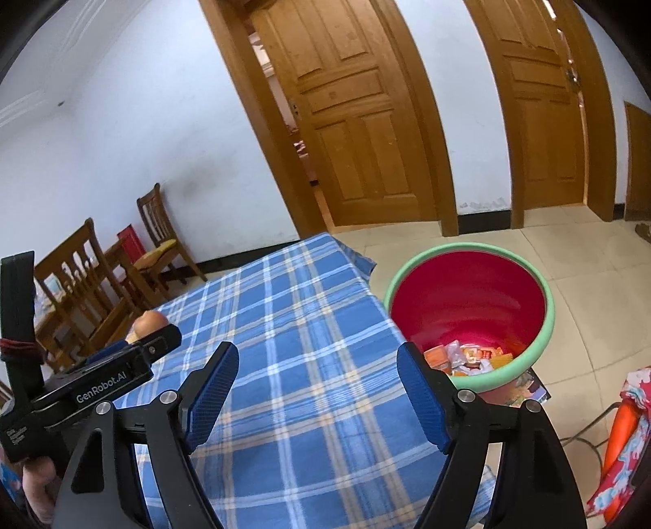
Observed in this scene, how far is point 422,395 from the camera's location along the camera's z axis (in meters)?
0.08

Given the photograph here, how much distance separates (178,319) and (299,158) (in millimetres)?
1359

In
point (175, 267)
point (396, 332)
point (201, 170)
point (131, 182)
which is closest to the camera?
point (396, 332)

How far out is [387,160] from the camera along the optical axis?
1.41 m

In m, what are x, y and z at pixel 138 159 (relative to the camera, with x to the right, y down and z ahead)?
(-1.480, -0.969, 1.479)

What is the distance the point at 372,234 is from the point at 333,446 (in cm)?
155.9

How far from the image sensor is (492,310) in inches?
15.24

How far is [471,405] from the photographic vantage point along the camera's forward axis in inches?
2.60

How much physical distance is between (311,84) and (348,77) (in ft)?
0.82

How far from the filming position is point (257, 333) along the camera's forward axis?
35.2cm

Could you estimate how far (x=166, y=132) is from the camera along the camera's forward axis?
1.31 meters

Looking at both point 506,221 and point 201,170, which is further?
point 201,170

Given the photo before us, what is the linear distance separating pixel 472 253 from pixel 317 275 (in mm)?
265

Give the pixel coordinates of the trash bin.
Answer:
[550, 322]

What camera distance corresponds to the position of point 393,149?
133.4cm

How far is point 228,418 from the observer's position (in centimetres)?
24.2

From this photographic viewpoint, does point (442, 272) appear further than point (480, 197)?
No

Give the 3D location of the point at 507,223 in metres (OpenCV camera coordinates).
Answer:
(1.090, -0.321, 1.141)
